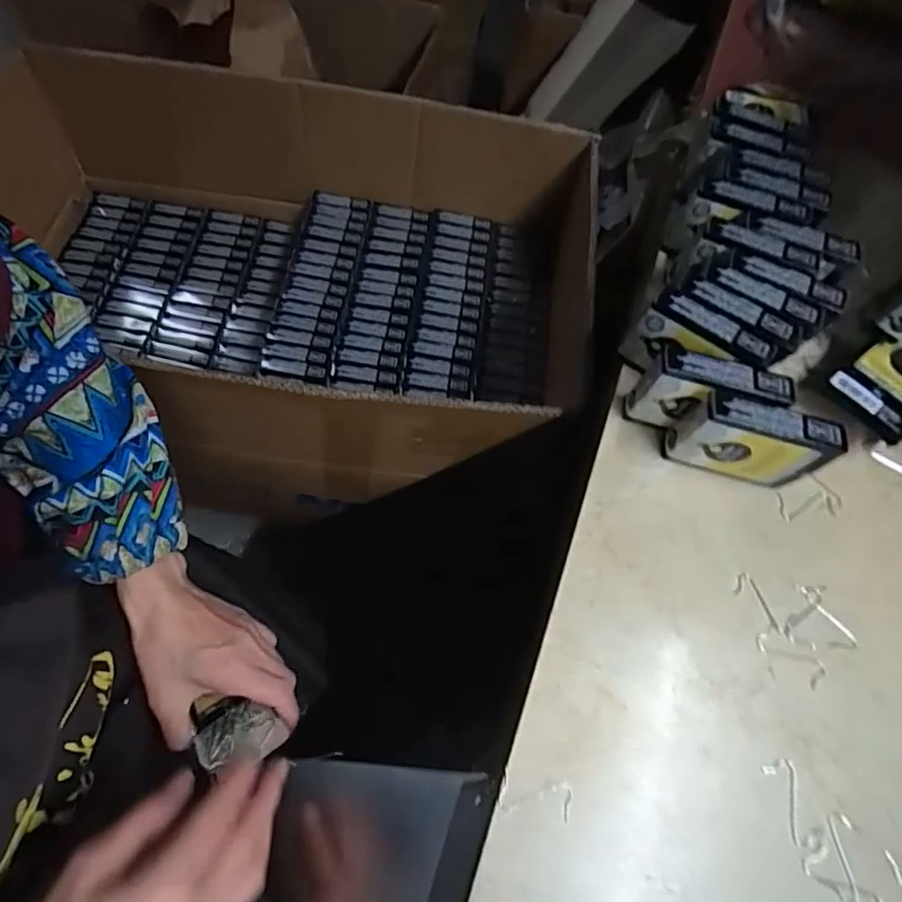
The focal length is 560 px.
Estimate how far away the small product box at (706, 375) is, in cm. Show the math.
Edges: (645, 369), (789, 406)
Physical span ≈ 9.0 cm
Span in the image = √((789 - 645)² + (406 - 369)²) = 149 px
Distance from the camera = focal length × physical span / span in the image = 560 × 9.0 / 149 = 33.8 cm
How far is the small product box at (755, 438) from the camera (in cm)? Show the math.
Edges: (673, 423), (836, 457)
Physical span ≈ 9.8 cm
Span in the image = √((836 - 673)² + (457 - 423)²) = 167 px
Distance from the camera = focal length × physical span / span in the image = 560 × 9.8 / 167 = 32.9 cm
